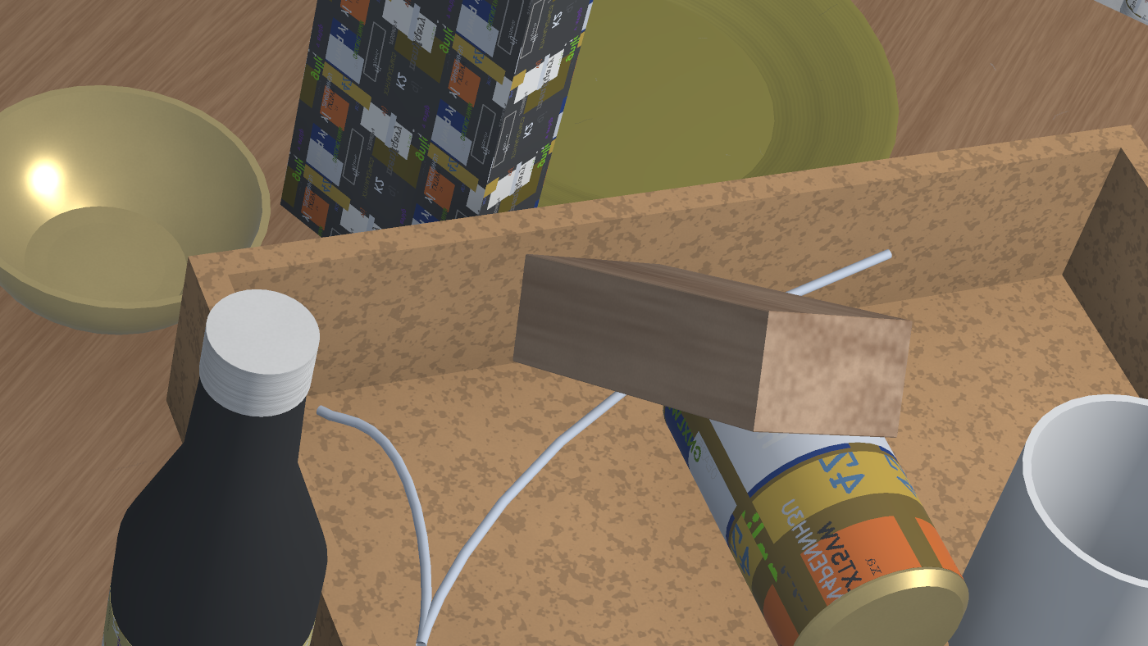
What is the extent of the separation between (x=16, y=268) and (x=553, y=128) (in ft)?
0.66

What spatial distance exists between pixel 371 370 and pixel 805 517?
0.18 metres

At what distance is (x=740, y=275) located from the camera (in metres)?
1.12

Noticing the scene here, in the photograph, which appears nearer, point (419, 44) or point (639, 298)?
point (639, 298)

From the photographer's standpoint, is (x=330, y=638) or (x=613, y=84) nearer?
(x=330, y=638)

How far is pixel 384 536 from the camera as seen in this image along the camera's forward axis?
104.0 centimetres

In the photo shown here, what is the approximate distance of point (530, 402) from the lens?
109.6 centimetres

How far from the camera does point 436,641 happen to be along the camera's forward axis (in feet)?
3.33

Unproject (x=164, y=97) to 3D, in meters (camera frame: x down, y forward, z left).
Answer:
(-0.084, 1.109, 0.152)

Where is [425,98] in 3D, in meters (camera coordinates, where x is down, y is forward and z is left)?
(-0.079, 1.054, 0.052)

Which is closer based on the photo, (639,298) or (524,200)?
(639,298)

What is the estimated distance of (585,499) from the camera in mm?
1070

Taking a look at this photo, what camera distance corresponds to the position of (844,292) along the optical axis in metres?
1.15

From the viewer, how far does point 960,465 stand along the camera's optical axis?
44.00 inches

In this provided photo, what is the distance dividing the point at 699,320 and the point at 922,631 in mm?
153

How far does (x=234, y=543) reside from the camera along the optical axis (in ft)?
2.68

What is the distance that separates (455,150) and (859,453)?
0.586 feet
